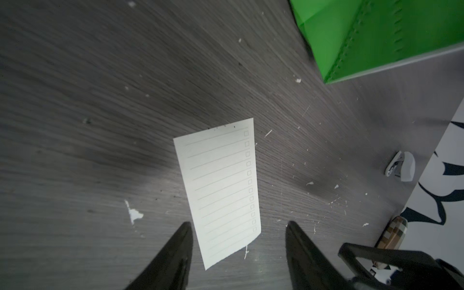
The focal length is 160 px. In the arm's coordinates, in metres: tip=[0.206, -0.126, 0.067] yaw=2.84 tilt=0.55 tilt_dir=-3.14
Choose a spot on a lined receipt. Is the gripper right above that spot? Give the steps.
Lined receipt: at (216, 151)
Spot straight below the gripper: (205, 185)
Error right in the image ~ 0.010 m
Error up in the image ~ 0.027 m
Image right, in the arm's axes = (cos(yaw), sin(yaw)) = (cos(2.84), sin(2.84)) = (-0.955, 0.297)
Image up, in the arm's axes = (-sin(yaw), cos(yaw)) = (-0.297, -0.955)
Move = error right * image right + error up * image up = 0.010 * (-0.955, 0.297) + 0.027 * (-0.297, -0.955) = (-0.018, -0.023) m
New position = tip + move = (0.206, -0.126) + (-0.018, -0.023) = (0.188, -0.149) m
Distance to move = sqrt((-0.018)**2 + (-0.023)**2) = 0.029 m
Lined up (within 0.02 m)? 0.029 >= 0.02, so no
